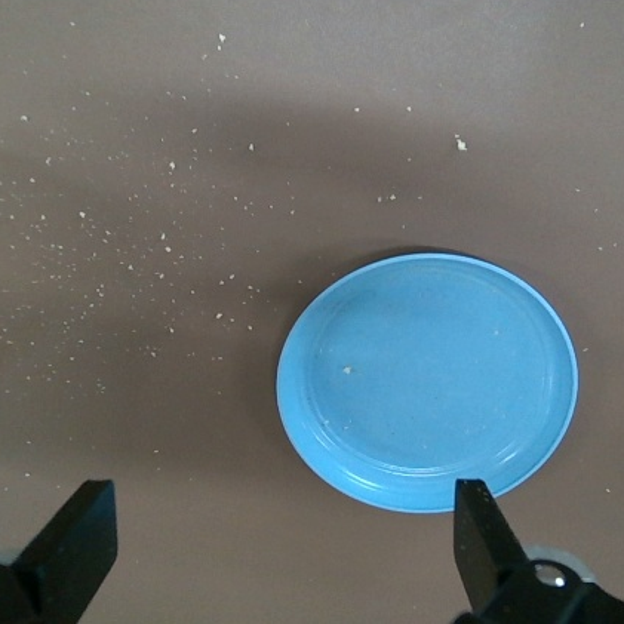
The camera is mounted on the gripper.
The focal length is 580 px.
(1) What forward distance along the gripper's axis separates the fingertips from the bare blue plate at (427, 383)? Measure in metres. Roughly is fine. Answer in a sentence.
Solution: Ignoring sideways offset, the bare blue plate at (427, 383) is ahead of the fingertips along the gripper's pointing direction by 0.23 metres.
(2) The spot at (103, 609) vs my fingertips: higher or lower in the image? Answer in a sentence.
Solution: The spot at (103, 609) is lower in the image.
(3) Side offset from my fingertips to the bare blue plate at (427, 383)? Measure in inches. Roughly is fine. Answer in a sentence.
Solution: For the fingers to line up with the bare blue plate at (427, 383), the hand should shift 3 inches to the right.
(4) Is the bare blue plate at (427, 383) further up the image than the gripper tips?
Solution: Yes.
